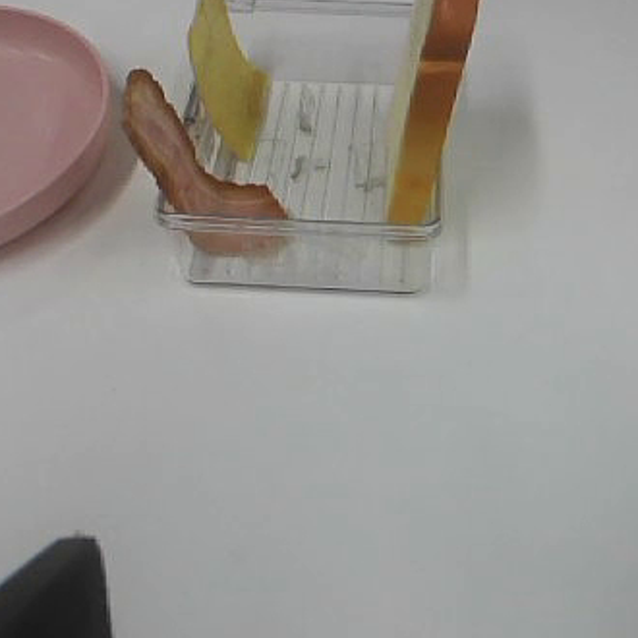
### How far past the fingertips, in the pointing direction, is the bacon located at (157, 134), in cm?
34.2 centimeters

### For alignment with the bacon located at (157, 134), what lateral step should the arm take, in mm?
92 millimeters to the left

